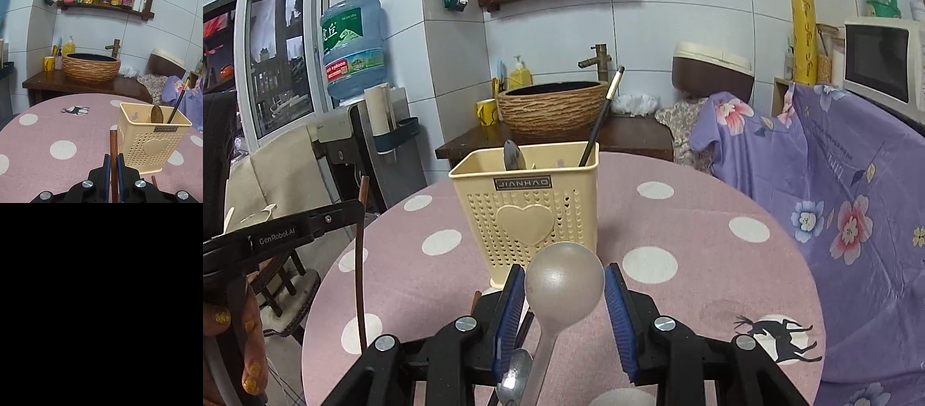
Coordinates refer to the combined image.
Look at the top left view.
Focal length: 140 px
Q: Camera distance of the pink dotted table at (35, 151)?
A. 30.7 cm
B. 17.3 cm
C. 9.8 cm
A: A.
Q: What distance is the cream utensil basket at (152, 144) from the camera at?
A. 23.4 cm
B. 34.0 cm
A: A.
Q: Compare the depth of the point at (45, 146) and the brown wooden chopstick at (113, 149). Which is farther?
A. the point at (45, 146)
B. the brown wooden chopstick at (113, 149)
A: A.
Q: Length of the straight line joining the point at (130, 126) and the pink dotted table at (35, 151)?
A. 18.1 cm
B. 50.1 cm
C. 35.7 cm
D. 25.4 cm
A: D.
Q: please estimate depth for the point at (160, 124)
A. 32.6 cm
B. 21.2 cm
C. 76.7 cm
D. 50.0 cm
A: B.
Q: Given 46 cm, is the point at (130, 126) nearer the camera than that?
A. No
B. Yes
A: B.
